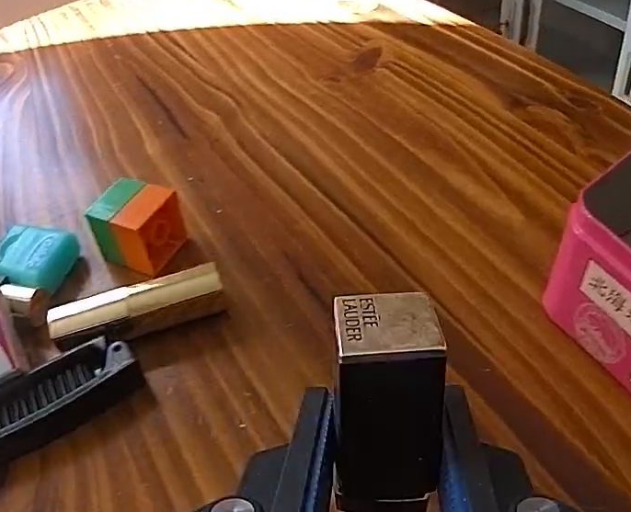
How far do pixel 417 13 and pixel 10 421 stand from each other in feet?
1.60

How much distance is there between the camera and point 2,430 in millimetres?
195

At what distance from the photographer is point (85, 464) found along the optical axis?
0.20m

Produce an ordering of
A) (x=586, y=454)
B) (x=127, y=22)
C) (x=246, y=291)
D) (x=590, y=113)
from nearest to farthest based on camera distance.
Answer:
(x=586, y=454)
(x=246, y=291)
(x=590, y=113)
(x=127, y=22)

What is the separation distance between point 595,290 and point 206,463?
16.3 cm

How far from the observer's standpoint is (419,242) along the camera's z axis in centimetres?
27.6

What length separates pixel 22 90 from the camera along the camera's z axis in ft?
1.52

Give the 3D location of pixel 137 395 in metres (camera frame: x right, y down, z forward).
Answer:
(-0.075, 0.058, 0.225)

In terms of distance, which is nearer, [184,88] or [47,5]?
[184,88]

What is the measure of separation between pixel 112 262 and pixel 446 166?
0.19 meters

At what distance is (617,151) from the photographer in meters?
0.33

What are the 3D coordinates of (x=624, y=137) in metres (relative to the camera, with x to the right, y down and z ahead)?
(0.207, -0.082, 0.337)

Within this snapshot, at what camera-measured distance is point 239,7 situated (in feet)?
1.82

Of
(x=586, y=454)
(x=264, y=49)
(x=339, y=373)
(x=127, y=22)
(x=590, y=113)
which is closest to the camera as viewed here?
(x=339, y=373)

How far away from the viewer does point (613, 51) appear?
1068 mm

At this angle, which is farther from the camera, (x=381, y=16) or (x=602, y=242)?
(x=381, y=16)

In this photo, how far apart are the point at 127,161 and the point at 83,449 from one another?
0.665 feet

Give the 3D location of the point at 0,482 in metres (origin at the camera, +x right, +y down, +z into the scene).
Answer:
(-0.133, 0.092, 0.195)

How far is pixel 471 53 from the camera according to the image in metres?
0.43

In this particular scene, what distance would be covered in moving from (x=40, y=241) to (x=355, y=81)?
0.25m

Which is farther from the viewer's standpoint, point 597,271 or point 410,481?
point 597,271

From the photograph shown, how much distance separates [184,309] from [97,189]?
0.453 feet

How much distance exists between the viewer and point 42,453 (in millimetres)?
205
